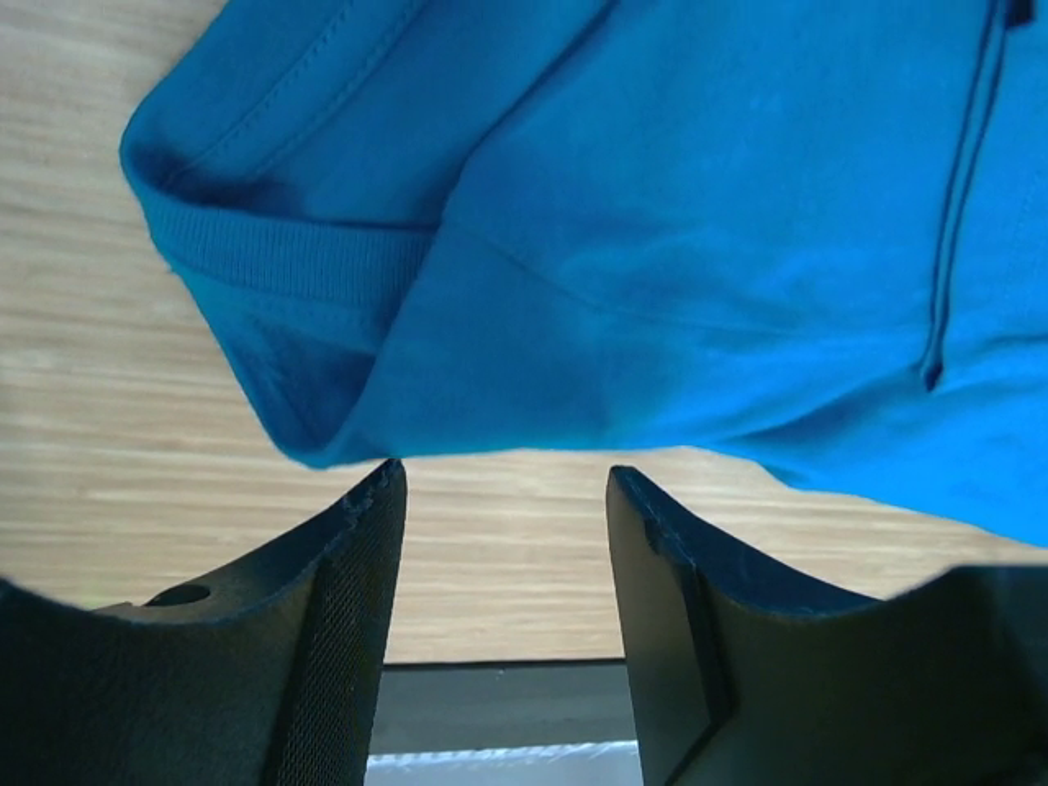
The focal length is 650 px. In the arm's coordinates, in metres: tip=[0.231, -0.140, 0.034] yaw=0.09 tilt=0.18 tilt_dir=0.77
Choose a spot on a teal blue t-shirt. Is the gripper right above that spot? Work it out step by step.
Teal blue t-shirt: at (740, 228)
Going straight down, the gripper lands at: (504, 436)
Error right in the image ≈ 0.053 m
Error up in the image ≈ 0.048 m
Image right, in the arm's axes = (cos(yaw), sin(yaw)) = (cos(0.09), sin(0.09)) = (0.996, 0.090)
Image up, in the arm's axes = (-sin(yaw), cos(yaw)) = (-0.090, 0.996)
Move = error right × image right + error up × image up = 0.053 × (0.996, 0.090) + 0.048 × (-0.090, 0.996) = (0.048, 0.053) m
Target = tip + move = (0.231, -0.140) + (0.048, 0.053) = (0.279, -0.087) m
Distance to move = √(0.048² + 0.053²) = 0.072 m
Lined up (within 0.02 m)? 0.072 ≥ 0.02, so no
